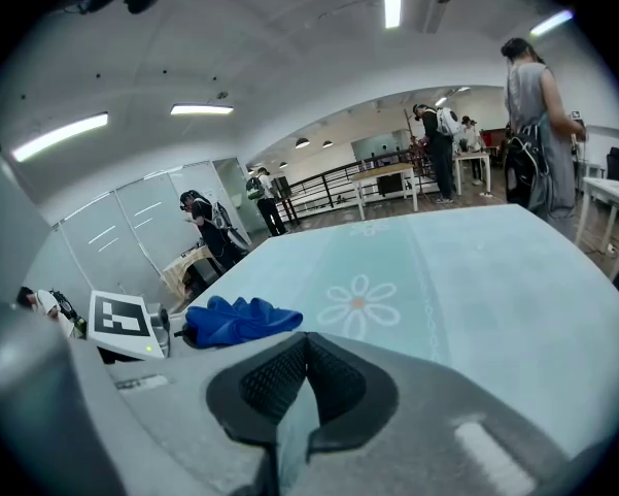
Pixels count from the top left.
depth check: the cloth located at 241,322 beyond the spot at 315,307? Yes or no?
No
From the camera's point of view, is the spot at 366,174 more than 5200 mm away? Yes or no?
No
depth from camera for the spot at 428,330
Estimated at 18.5 cm.
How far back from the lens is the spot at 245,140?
Its depth is about 353.8 cm.
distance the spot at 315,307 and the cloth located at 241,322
I'd say 17.5 cm.
